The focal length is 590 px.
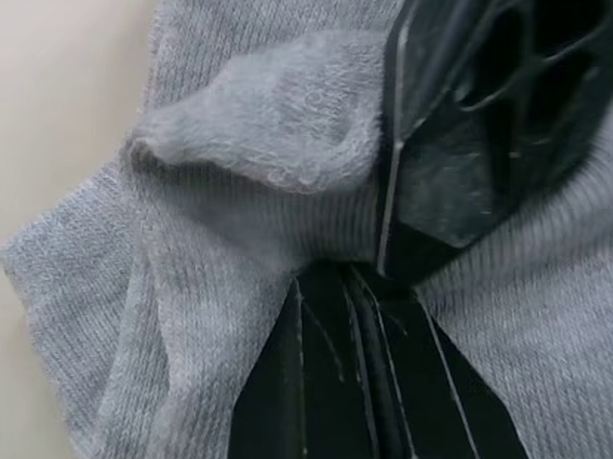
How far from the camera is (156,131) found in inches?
3.12

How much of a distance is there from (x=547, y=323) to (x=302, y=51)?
0.175 feet

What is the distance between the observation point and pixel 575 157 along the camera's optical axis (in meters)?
0.081

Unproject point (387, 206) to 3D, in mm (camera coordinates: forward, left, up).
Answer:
(79, -11, 3)

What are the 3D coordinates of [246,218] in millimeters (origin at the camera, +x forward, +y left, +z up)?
(85, 9, 2)

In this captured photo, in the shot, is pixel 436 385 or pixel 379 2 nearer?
pixel 436 385

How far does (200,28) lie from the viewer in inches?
3.79

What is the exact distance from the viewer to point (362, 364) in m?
0.068

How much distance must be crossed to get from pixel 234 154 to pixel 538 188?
0.042m

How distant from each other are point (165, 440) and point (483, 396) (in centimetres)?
4.0

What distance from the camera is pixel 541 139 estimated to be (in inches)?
2.93

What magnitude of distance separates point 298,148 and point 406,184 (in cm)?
1.5

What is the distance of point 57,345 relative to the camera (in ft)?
0.288

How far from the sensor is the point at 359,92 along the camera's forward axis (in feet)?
0.267

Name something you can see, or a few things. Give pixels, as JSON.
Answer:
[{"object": "socks", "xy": [292, 203]}]

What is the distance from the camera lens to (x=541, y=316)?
0.087m

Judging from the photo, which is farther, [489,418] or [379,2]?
[379,2]
